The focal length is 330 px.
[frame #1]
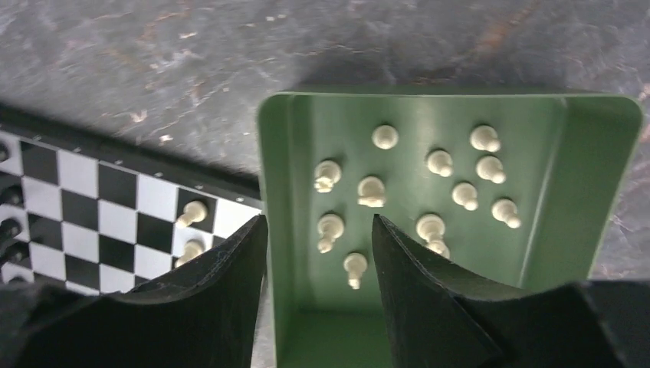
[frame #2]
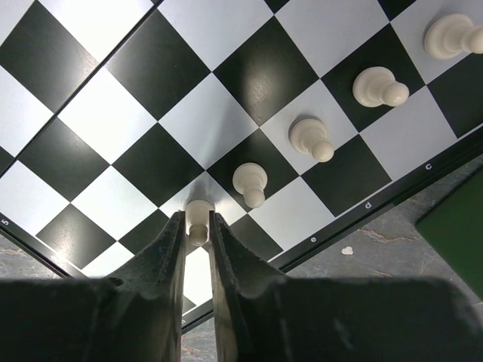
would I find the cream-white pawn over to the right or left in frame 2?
Right.

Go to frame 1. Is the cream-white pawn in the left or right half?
Right.

